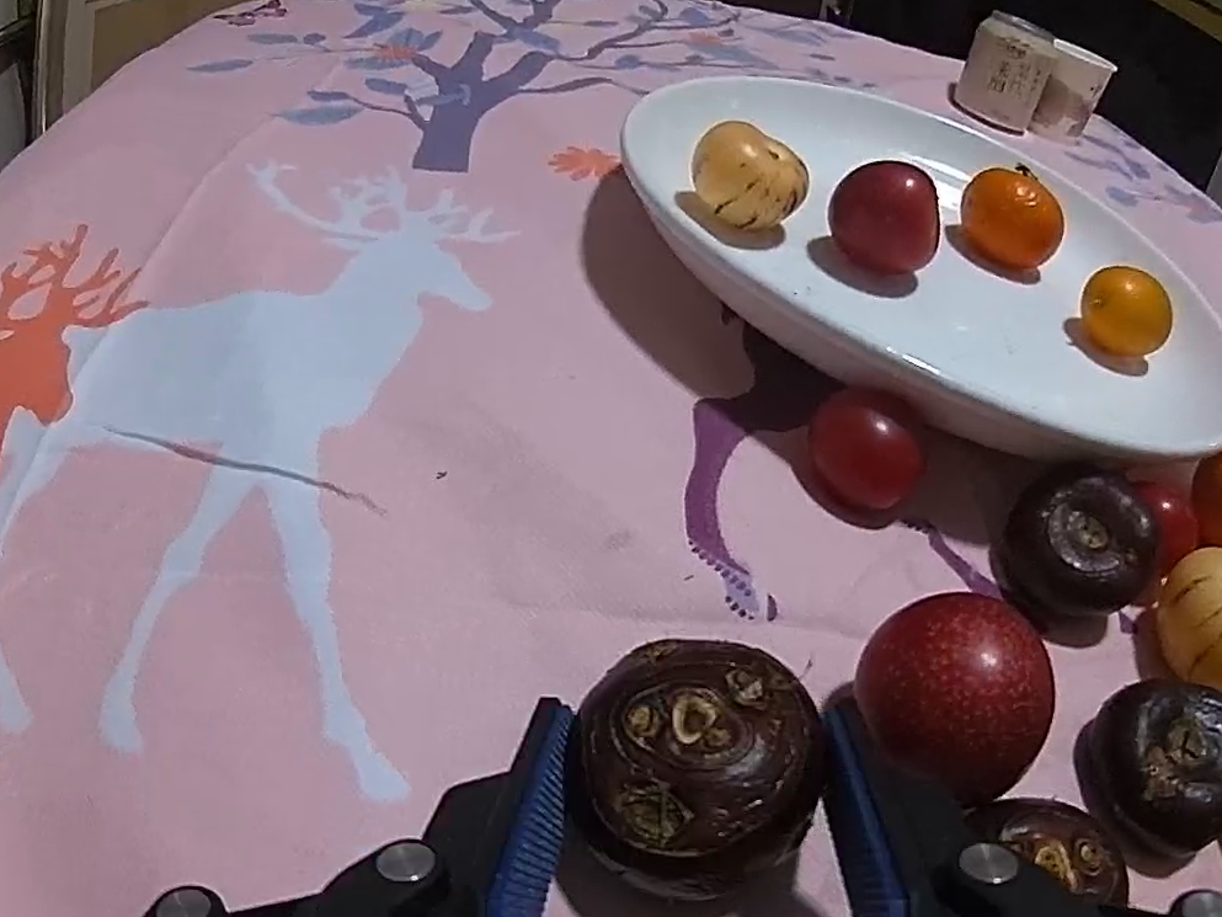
Q: how wide would u say the dark purple fruit at column 694, row 780 is
Report lengths in mm.
A: 36
Q: what's the real distance the white plate at column 982, row 347 to the dark purple fruit at column 694, row 780
Report lengths in mm.
A: 196
